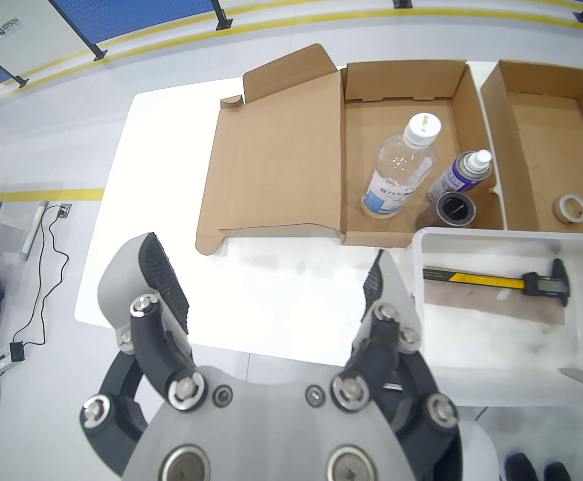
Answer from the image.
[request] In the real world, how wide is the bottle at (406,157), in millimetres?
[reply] About 62 mm across.
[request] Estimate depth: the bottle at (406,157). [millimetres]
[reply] It's roughly 232 mm from the lens.
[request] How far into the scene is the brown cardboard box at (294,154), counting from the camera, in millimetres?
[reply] It's about 381 mm away.
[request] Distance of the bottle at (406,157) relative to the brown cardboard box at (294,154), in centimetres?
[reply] That's roughly 19.6 cm.
